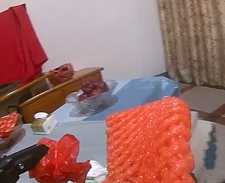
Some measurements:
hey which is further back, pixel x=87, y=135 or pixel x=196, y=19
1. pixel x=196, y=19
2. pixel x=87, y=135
1.
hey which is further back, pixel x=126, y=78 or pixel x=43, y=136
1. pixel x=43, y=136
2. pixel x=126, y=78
2.
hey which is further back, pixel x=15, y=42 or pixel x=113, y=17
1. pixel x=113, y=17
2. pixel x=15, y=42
1.
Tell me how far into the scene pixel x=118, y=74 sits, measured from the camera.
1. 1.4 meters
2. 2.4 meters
2.
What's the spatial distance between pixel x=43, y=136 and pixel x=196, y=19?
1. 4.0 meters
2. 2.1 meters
2.
